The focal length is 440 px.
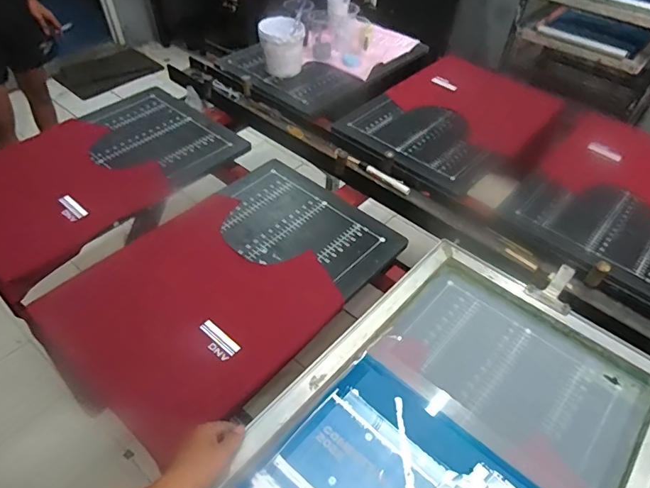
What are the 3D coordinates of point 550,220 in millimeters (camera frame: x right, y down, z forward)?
(478, -47, 932)

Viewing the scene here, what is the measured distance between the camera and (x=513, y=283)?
0.784 metres

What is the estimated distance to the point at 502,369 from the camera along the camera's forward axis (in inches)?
27.54

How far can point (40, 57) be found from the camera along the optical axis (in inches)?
69.36

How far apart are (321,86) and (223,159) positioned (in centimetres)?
42.6

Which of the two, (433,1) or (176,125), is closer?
(176,125)

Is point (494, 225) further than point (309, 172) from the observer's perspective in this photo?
No

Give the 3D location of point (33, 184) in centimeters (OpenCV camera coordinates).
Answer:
(-60.5, -12.0, 94.3)

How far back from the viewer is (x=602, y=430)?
625mm

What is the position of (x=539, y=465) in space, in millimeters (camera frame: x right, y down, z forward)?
(301, 311, 587)

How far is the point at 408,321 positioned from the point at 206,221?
0.452 m

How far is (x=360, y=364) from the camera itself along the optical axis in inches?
27.11

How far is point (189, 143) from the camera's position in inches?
42.91

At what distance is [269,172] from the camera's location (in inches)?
39.85

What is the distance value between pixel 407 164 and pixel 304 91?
0.439 meters

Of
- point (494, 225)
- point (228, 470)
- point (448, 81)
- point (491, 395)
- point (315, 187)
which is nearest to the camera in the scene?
point (228, 470)

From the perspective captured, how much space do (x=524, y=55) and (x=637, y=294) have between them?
5.920ft

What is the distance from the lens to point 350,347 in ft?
2.229

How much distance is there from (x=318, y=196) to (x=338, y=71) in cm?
54.0

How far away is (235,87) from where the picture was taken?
1.231 meters

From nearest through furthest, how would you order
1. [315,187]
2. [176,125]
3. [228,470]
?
[228,470] → [315,187] → [176,125]

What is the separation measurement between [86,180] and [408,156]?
28.68 inches
